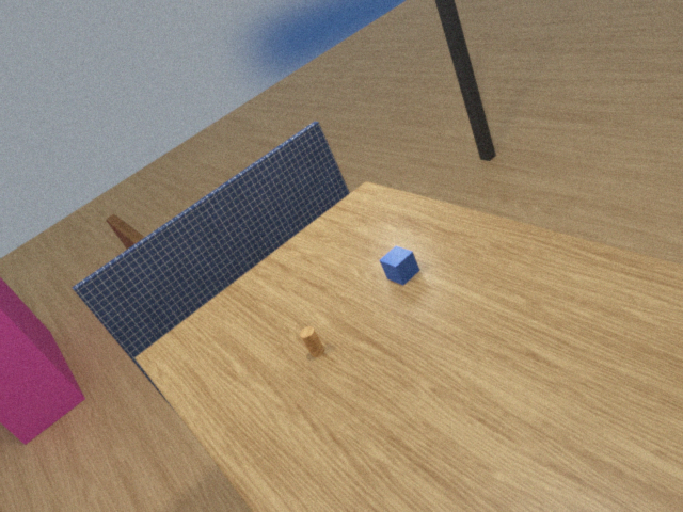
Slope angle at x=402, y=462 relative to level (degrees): 0
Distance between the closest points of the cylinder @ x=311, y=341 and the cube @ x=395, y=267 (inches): 7.4
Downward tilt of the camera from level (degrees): 32
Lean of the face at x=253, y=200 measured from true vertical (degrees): 0
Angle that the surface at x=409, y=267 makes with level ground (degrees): 90
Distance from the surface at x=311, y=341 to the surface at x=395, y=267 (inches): 8.2
